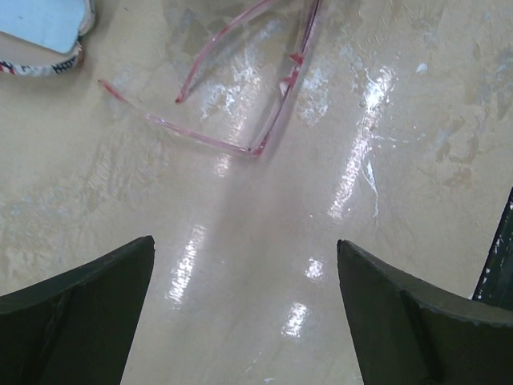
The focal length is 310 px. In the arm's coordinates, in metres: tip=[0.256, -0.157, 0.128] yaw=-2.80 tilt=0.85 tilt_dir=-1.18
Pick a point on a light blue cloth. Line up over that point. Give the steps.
Light blue cloth: pixel (46, 23)
Going straight down, the gripper lands at: (257, 225)
Error right in the image: about -0.167 m
Error up in the image: about 0.162 m
Image right, in the arm's axes = (cos(yaw), sin(yaw)) = (cos(-2.80), sin(-2.80)) = (-0.942, -0.335)
Image up, in the arm's axes = (-sin(yaw), cos(yaw)) = (0.335, -0.942)
Move = error right * image right + error up * image up = -0.167 * (-0.942, -0.335) + 0.162 * (0.335, -0.942) = (0.212, -0.097) m
New position = tip + move = (0.256, -0.157) + (0.212, -0.097) = (0.468, -0.254) m
Distance to move = sqrt(0.212^2 + (-0.097)^2) = 0.233 m
Lined up before the move (within 0.02 m)? 0.233 >= 0.02, so no
